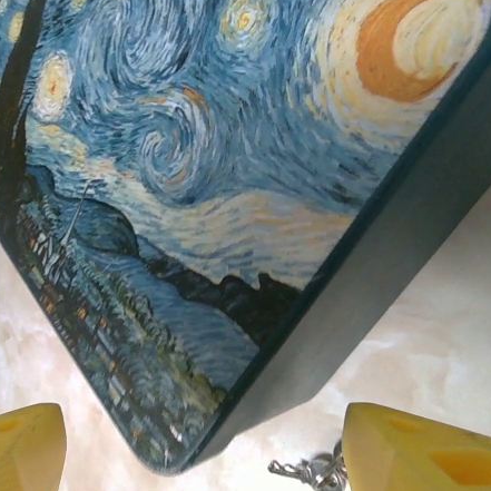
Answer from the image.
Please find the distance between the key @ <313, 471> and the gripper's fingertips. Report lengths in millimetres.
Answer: About 89 millimetres.
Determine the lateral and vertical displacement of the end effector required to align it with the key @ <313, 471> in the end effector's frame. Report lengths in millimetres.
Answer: 41 millimetres right, 68 millimetres down.
